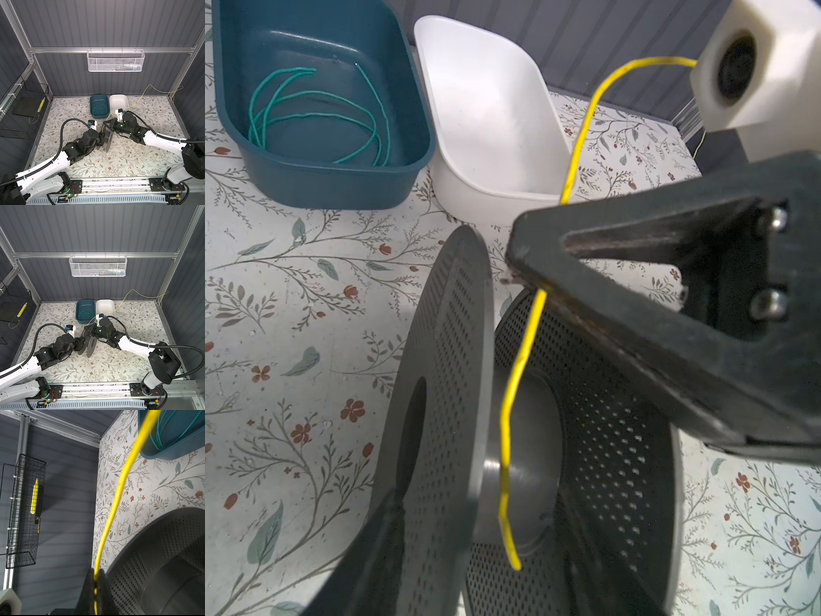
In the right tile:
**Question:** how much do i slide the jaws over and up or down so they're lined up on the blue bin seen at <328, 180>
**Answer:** left: 116mm, up: 49mm

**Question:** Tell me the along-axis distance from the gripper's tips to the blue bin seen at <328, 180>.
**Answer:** 228mm

